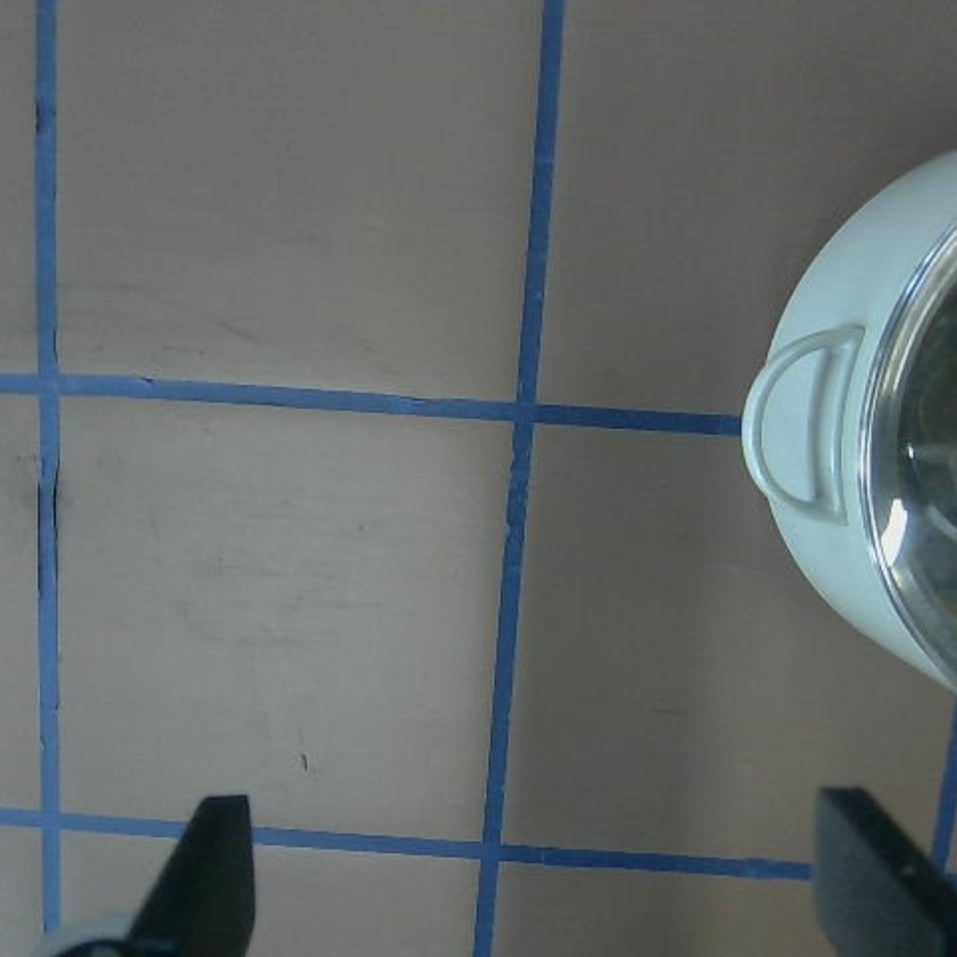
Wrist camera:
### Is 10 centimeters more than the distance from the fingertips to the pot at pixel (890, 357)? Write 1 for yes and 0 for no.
0

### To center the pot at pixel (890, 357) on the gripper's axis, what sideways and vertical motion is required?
13.8 centimeters right, 8.3 centimeters up

